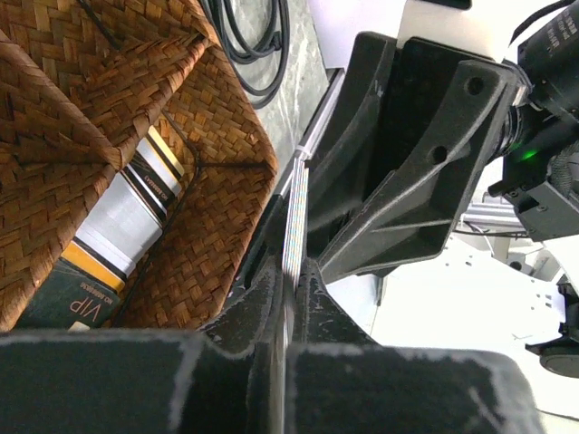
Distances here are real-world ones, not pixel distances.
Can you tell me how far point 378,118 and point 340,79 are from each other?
44.7 cm

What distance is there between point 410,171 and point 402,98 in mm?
46

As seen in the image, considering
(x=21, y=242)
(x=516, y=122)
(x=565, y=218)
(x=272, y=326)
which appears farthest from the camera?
(x=565, y=218)

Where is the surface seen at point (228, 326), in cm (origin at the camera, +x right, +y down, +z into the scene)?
(-1.3, 2.3, 8.3)

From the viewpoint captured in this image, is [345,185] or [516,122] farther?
[516,122]

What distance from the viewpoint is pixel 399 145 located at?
0.670 feet

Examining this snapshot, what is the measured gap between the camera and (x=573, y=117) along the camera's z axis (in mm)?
222

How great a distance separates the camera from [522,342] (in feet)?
1.382

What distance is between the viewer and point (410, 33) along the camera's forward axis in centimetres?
18.8

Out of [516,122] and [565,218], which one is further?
[565,218]

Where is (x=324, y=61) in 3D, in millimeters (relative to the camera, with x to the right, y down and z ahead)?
(57, -246, 615)

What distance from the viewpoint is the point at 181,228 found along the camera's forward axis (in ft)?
0.971

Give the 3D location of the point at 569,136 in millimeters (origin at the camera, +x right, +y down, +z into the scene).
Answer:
(179, -52, 238)

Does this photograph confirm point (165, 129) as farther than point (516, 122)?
Yes

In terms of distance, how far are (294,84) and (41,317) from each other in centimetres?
36.7

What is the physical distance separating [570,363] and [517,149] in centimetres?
28.1

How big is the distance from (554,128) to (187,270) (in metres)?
0.258

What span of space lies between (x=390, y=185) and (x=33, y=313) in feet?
0.627

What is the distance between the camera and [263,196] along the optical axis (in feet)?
0.928

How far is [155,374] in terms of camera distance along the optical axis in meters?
0.033

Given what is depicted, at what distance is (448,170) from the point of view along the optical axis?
18.8 centimetres

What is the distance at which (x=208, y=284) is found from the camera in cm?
25.3

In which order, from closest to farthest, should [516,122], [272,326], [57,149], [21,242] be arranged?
1. [272,326]
2. [21,242]
3. [57,149]
4. [516,122]
